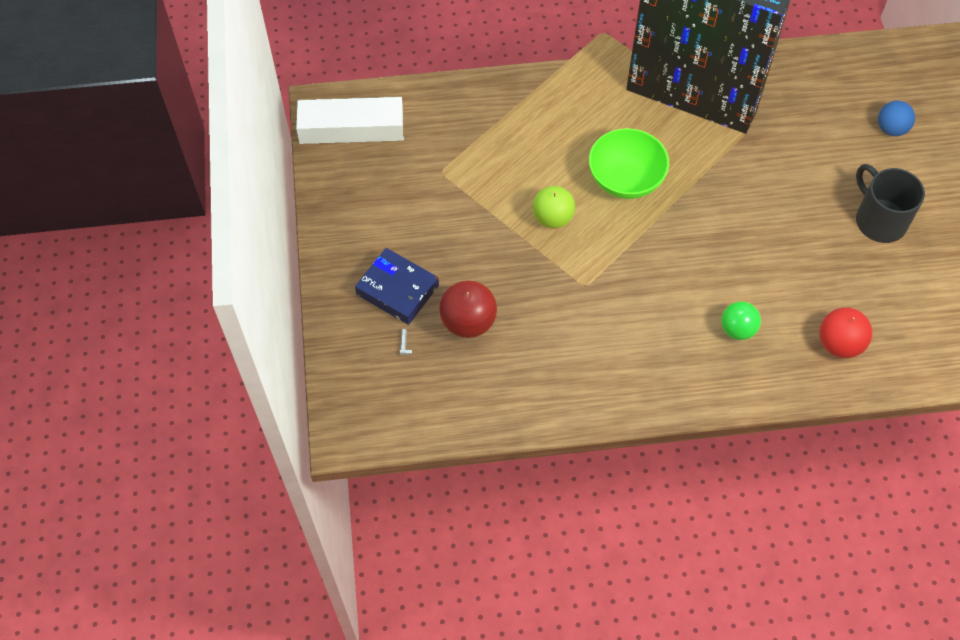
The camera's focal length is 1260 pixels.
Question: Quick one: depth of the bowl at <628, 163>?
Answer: 2.00 m

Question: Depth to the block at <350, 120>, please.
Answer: 1.99 m

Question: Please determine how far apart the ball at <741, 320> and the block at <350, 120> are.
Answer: 0.69 m

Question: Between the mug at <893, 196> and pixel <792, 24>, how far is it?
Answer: 1.54 m

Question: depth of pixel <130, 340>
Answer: 2.92 m

